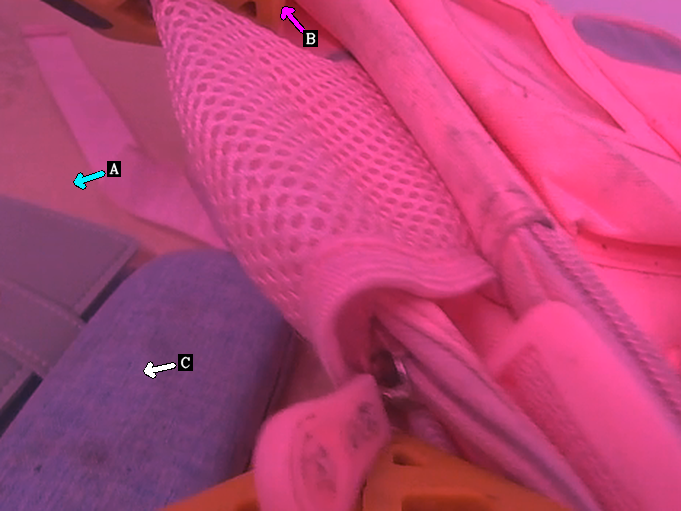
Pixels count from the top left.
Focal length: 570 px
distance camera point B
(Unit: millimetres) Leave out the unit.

143

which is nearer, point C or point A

point C

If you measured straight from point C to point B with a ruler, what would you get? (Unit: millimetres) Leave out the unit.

103

